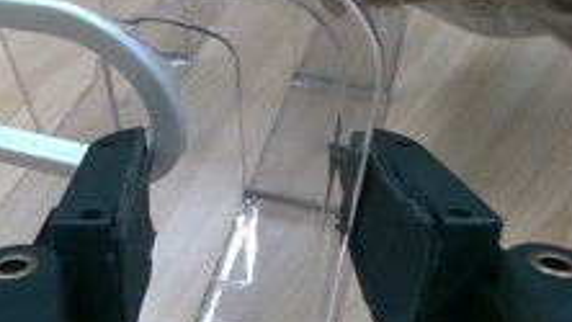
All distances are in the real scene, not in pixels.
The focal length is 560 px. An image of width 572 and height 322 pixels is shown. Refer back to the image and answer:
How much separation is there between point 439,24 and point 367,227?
0.810 feet

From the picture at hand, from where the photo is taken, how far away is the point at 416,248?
8.5cm

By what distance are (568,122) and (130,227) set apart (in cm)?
24.0

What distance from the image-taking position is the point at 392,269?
0.093m

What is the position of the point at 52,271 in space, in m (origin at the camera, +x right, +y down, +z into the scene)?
(-0.030, 0.014, 0.069)

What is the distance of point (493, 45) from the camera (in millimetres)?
311

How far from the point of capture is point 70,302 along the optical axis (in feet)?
0.244

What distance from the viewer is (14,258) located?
7.1cm

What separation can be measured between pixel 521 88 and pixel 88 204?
0.253 m

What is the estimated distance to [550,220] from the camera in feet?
0.760

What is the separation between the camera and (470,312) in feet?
0.278

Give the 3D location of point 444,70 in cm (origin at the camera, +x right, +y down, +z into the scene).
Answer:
(7.8, -4.4, 29.5)

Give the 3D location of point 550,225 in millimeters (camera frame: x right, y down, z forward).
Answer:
(101, 25, 230)

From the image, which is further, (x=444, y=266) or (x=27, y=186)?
(x=27, y=186)

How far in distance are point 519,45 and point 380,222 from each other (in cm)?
24.8

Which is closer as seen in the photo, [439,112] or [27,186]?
[27,186]

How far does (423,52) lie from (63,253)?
0.854 feet

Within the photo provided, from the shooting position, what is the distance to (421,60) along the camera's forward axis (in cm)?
30.1

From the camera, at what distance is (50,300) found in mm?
64

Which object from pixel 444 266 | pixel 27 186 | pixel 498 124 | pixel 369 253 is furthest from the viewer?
pixel 498 124

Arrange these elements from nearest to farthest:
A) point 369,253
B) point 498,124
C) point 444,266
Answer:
1. point 444,266
2. point 369,253
3. point 498,124
